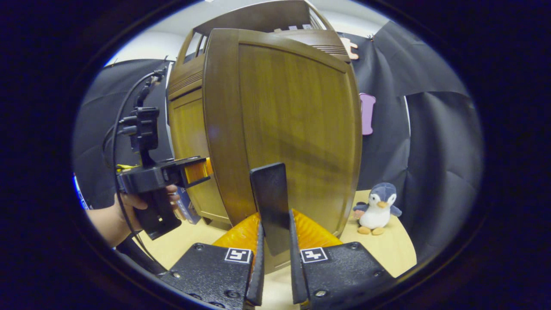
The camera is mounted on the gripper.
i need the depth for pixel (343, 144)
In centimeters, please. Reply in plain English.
Seen from the camera, pixel (343, 144) lies at a depth of 24.5 centimeters.

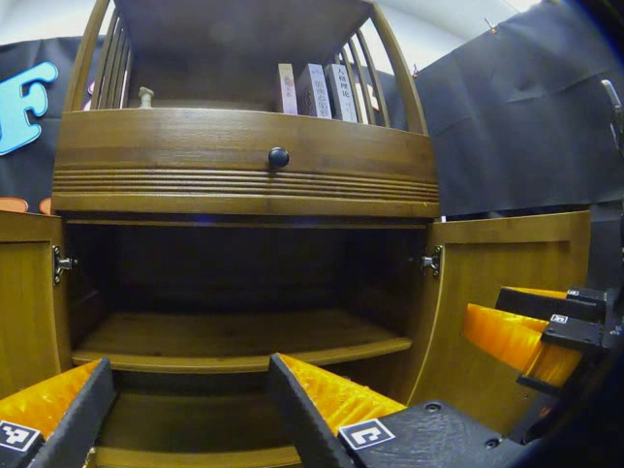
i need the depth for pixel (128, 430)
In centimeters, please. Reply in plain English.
Seen from the camera, pixel (128, 430) lies at a depth of 35.3 centimeters.

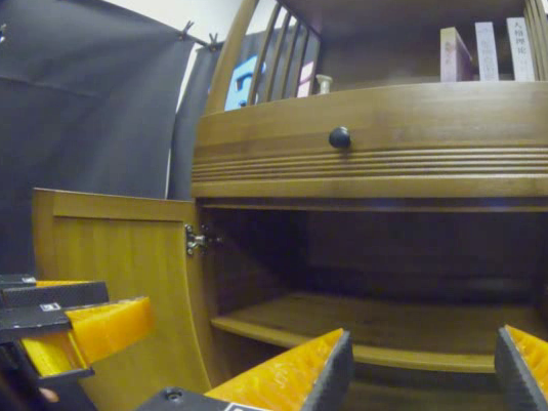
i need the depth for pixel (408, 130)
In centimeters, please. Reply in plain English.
Seen from the camera, pixel (408, 130) lies at a depth of 32.2 centimeters.

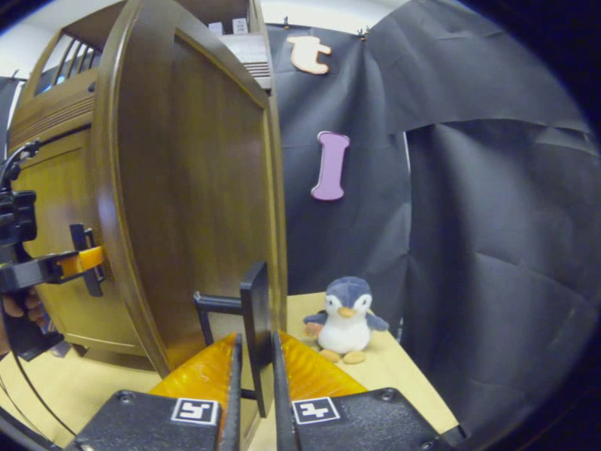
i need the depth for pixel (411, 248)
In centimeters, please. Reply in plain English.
Seen from the camera, pixel (411, 248) lies at a depth of 92.4 centimeters.

